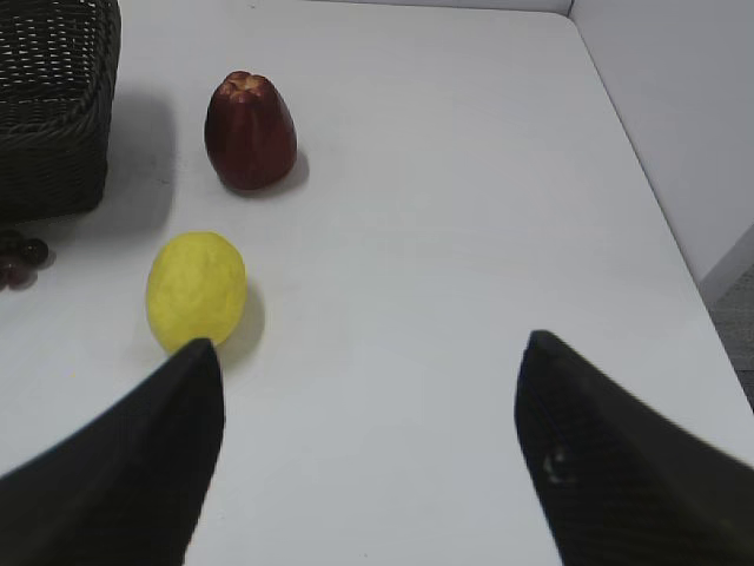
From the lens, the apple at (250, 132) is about 0.419 m away.
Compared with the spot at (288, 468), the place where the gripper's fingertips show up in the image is higher.
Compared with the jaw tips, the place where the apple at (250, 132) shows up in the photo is higher.
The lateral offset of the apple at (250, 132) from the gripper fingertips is 0.083 m left.
